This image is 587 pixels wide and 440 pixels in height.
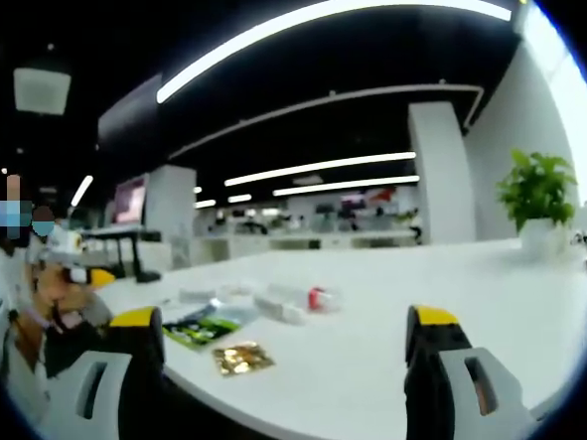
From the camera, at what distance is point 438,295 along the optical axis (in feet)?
1.186

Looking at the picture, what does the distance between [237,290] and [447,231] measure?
279.6 cm

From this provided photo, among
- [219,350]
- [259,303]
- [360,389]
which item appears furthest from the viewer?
[259,303]

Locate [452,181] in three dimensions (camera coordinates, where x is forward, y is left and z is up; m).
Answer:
(2.277, -2.192, 0.526)

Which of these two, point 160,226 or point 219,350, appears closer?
point 219,350

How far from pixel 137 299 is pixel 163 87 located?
2.454 meters

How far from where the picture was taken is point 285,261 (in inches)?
37.32

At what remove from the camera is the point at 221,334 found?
283mm

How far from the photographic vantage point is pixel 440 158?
2369 mm

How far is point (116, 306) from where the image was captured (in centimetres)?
32.0

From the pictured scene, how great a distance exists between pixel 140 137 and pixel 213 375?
946 millimetres

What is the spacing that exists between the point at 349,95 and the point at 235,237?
270.9cm

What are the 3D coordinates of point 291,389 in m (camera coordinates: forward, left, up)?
(0.167, 0.000, -0.176)

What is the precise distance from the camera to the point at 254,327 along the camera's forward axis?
32.0 centimetres

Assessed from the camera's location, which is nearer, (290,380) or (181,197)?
(290,380)

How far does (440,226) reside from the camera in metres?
2.307

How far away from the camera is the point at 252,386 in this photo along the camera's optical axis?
16.9cm

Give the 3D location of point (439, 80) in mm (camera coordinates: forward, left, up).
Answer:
(1844, -1964, 1836)

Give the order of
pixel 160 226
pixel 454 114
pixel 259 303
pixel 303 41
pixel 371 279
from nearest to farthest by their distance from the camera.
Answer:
pixel 259 303 < pixel 371 279 < pixel 303 41 < pixel 454 114 < pixel 160 226

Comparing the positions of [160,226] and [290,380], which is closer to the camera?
[290,380]

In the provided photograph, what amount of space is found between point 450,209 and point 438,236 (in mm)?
417

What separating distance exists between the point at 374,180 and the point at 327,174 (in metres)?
1.094

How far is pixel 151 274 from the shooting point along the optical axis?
595mm
